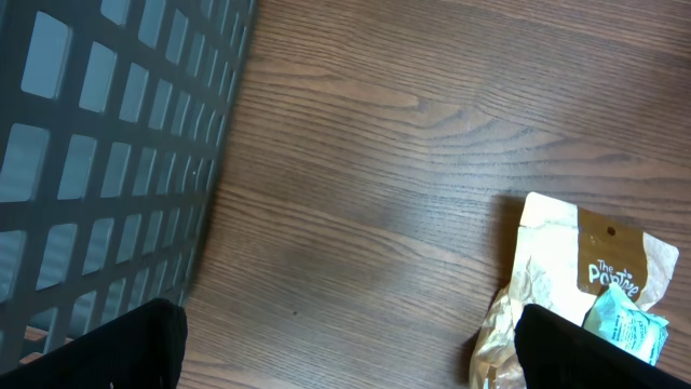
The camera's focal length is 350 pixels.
Question for the scene: gripper goes 9 cm ahead in its facing direction — is the packet located at (581, 252) still beyond it? (yes/no)
Yes.

Operator check: the packet located at (581, 252) left or right of TCP?
Right!

